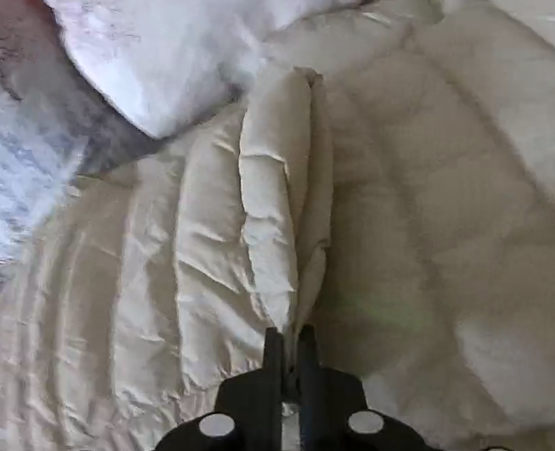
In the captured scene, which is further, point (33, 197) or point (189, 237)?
point (33, 197)

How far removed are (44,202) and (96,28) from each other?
7.32 inches

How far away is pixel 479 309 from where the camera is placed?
0.393 feet

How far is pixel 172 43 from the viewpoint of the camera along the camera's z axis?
277mm

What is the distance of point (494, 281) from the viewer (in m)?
0.12

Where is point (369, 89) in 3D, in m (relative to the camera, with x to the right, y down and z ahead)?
(0.048, -0.071, 0.213)

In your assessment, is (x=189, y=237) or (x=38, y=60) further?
(x=38, y=60)

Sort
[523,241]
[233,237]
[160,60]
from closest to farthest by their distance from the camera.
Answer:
[523,241]
[233,237]
[160,60]

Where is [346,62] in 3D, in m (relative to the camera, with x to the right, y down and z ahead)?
(0.039, -0.094, 0.234)

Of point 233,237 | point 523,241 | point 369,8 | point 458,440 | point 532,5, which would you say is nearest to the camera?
point 458,440

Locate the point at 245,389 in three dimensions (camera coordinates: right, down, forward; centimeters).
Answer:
(-0.7, 3.6, 8.9)

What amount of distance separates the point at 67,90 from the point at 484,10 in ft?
1.09

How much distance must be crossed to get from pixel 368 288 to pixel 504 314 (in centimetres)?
4.9

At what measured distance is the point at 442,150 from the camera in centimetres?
16.6

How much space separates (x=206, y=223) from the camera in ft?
0.53

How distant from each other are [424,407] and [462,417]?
12 mm

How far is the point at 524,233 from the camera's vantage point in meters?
0.13

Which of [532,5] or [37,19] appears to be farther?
[37,19]

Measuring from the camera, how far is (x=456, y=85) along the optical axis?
0.18 meters

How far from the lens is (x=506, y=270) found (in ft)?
0.40

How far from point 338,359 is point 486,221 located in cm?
6.9

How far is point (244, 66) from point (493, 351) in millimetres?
246

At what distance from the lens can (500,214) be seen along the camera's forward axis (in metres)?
0.14
